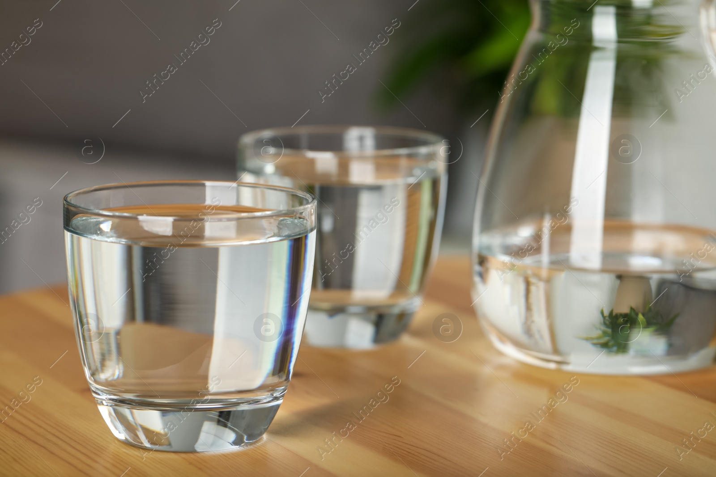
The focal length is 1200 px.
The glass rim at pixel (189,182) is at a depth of 434 mm.
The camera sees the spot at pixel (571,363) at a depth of 489 mm.
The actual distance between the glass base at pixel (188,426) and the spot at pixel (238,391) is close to 21 mm.
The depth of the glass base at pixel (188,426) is 405 mm.
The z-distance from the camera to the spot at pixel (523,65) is 518 mm.
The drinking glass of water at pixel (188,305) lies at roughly 390 mm from the camera.
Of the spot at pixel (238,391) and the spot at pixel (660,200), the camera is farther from the spot at pixel (660,200).
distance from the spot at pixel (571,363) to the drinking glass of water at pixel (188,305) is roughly 176 mm
